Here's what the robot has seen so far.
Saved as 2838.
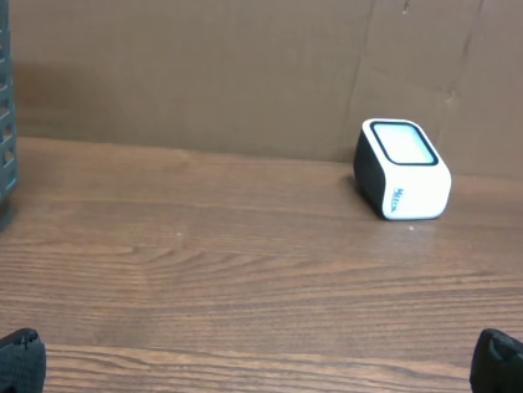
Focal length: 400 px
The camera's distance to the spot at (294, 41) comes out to 55.6 cm.
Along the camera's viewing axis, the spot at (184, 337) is 30.3 cm out.
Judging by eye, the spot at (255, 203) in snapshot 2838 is 49.6 cm from the camera.
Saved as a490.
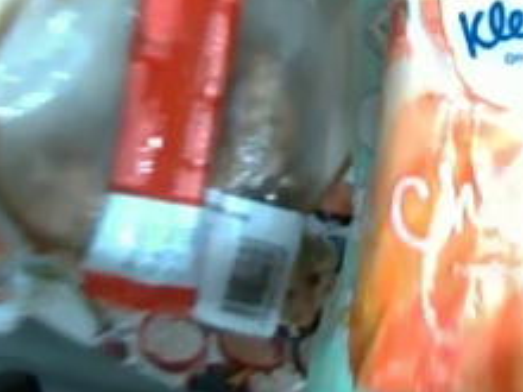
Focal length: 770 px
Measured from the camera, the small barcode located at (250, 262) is 24.1 cm away.
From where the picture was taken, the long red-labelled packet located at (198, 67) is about 23.6 cm away.
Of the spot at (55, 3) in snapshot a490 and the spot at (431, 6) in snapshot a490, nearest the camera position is the spot at (431, 6) in snapshot a490.
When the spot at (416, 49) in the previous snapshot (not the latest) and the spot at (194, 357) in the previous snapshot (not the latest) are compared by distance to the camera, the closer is the spot at (194, 357) in the previous snapshot (not the latest).
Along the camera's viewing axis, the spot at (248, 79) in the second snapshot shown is 24.0 cm out.
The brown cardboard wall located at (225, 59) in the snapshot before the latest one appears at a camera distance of 56.5 cm.
